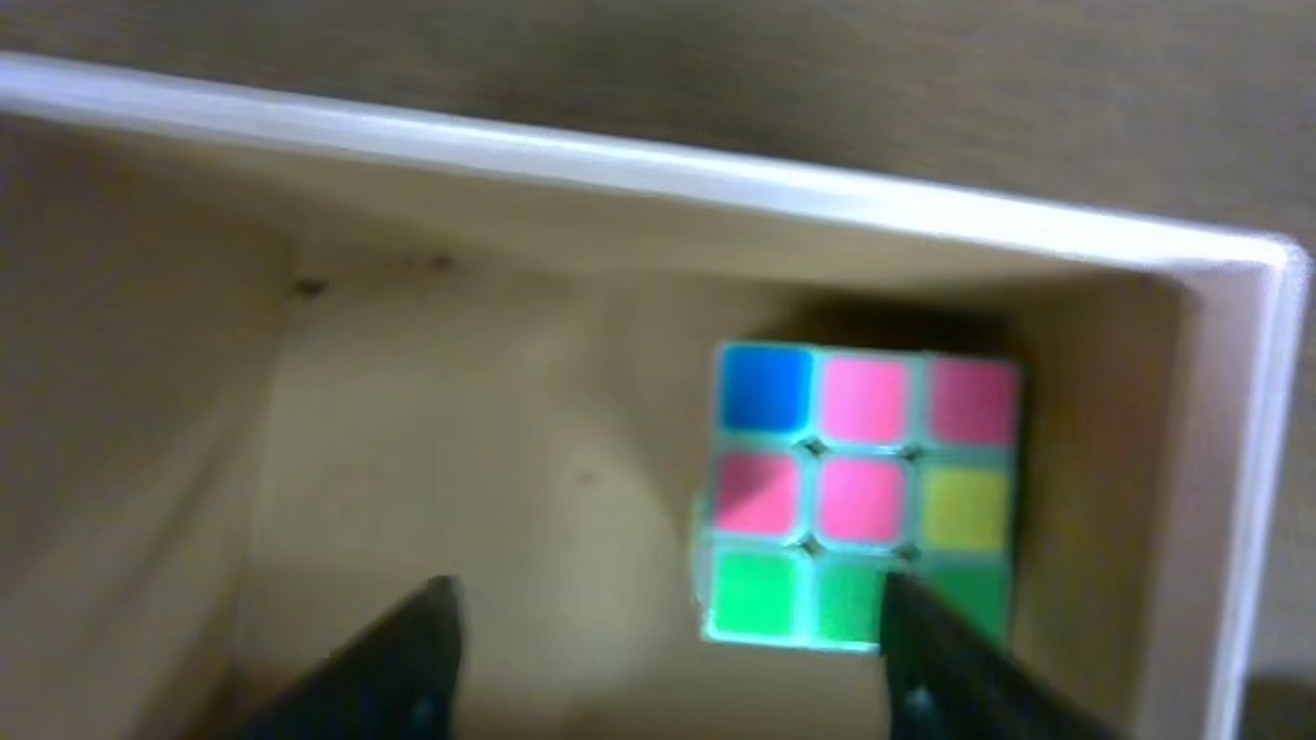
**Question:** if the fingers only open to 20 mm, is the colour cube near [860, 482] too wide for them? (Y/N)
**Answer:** Y

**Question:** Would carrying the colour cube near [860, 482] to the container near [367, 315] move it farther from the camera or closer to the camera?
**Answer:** farther

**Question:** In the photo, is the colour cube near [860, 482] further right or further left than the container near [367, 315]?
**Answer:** right

